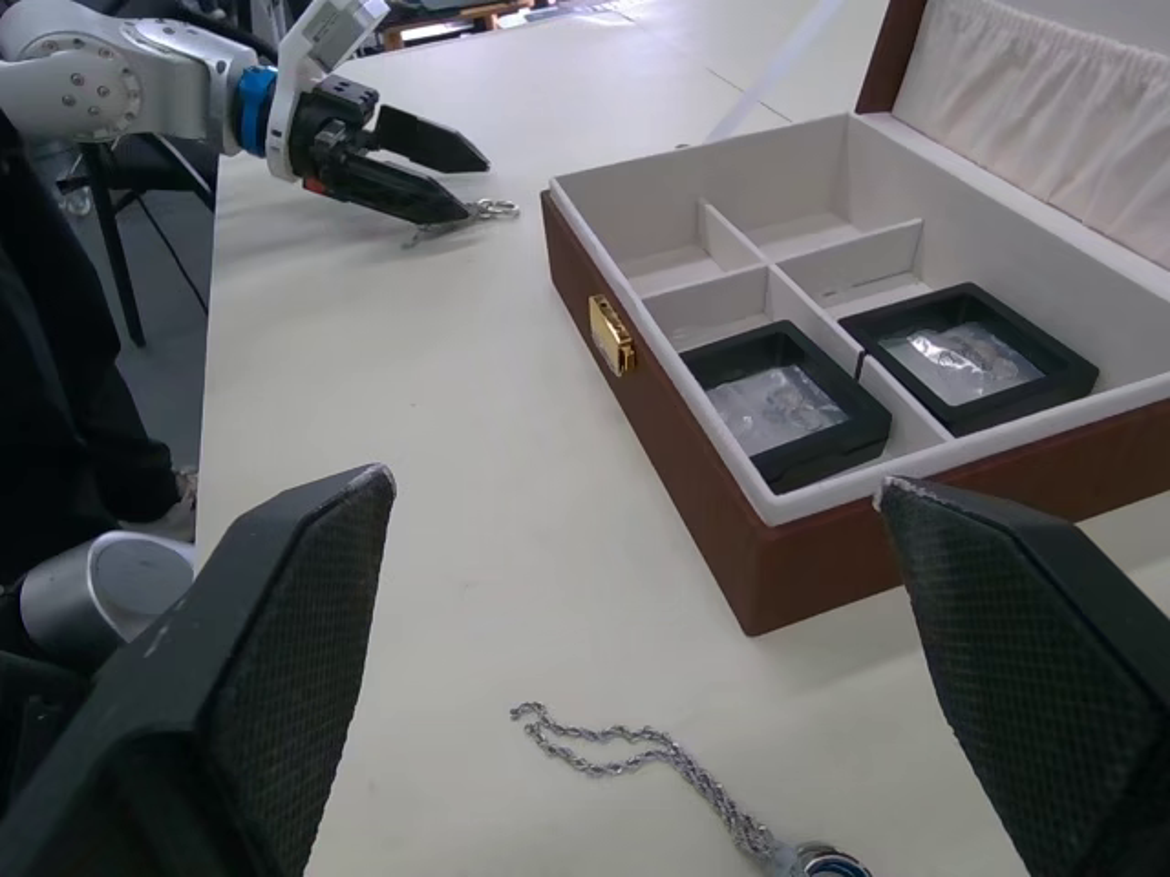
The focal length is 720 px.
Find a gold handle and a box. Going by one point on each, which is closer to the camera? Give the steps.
Gold handle: at (611, 337), depth ≈ 26.4 cm
Box: at (827, 220), depth ≈ 37.6 cm
Depths: 26.4 < 37.6
Answer: gold handle
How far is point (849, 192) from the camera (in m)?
0.374
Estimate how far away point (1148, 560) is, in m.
0.228
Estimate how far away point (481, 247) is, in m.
0.411
